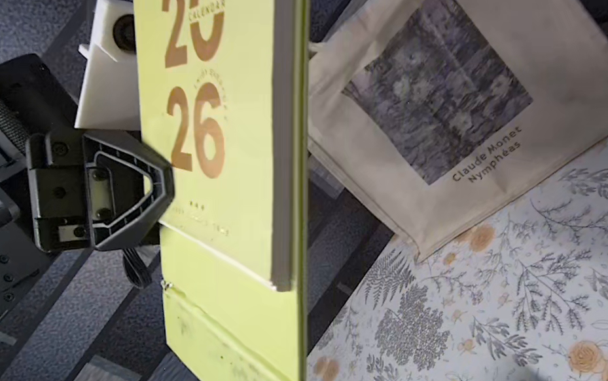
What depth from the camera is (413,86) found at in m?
0.512

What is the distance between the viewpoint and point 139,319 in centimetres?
76.1

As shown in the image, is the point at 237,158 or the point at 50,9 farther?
the point at 50,9

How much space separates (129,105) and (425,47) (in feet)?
1.074

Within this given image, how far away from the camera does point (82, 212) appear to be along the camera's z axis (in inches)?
11.46

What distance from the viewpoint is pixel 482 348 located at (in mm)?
441

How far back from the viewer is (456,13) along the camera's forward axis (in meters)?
0.470

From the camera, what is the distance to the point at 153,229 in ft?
0.900

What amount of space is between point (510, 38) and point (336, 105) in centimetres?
21.6

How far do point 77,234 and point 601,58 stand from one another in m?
0.510

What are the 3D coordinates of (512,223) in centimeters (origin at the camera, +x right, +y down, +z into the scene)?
(26.1, 3.8, 51.0)

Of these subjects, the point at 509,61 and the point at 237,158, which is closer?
the point at 237,158

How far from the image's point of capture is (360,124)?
56.1 centimetres

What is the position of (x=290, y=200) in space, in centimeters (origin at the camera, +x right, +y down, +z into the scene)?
(-0.3, 0.4, 15.5)

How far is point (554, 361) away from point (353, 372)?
318 millimetres

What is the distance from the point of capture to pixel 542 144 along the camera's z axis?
0.496 metres

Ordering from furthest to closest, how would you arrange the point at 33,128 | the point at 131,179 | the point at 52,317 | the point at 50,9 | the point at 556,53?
1. the point at 52,317
2. the point at 50,9
3. the point at 556,53
4. the point at 33,128
5. the point at 131,179

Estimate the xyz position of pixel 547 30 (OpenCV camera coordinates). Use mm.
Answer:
(267, -164, 449)

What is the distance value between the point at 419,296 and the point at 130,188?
422mm

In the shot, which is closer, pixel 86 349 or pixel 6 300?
pixel 6 300

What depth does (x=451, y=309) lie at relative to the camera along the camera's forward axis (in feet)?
1.695

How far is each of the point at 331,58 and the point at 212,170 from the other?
34.6 centimetres

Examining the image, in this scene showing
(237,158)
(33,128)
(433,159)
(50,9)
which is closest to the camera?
(237,158)
